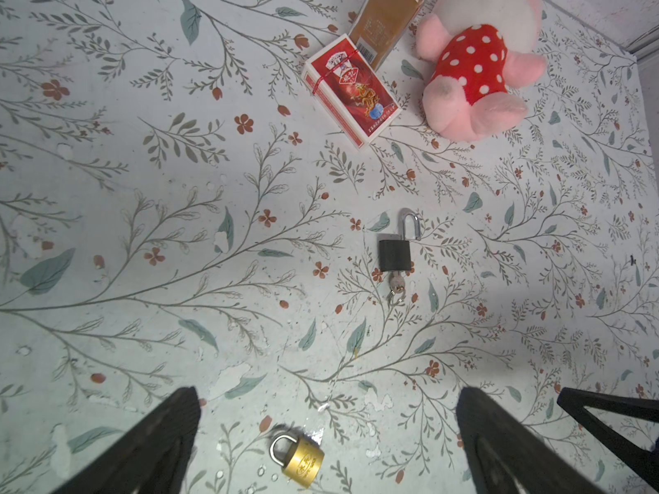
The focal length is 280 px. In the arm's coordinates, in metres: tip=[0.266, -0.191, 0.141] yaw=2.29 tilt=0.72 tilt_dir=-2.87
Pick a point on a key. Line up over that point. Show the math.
Key: pixel (396, 283)
Where the gripper would land: (264, 342)
Error right in the picture ≈ 0.121 m
Error up in the picture ≈ 0.044 m
Picture right, in the arm's axes = (cos(yaw), sin(yaw)) = (cos(2.29), sin(2.29)) = (-0.659, 0.752)
Picture up, in the arm's axes = (-sin(yaw), cos(yaw)) = (-0.752, -0.659)
Move = error right × picture right + error up × picture up = 0.121 × (-0.659, 0.752) + 0.044 × (-0.752, -0.659) = (-0.113, 0.062) m
Goal = tip + move = (0.266, -0.191) + (-0.113, 0.062) = (0.153, -0.129) m
Length of the move = √((-0.113)² + 0.062²) = 0.129 m
Lined up already (within 0.02 m)? 0.129 ≥ 0.02, so no
